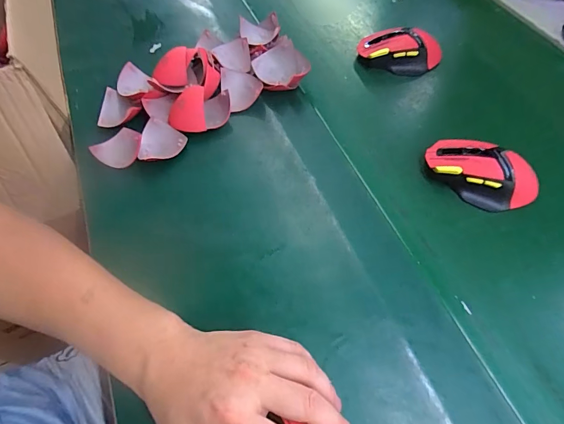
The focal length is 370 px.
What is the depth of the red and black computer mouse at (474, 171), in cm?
40.6
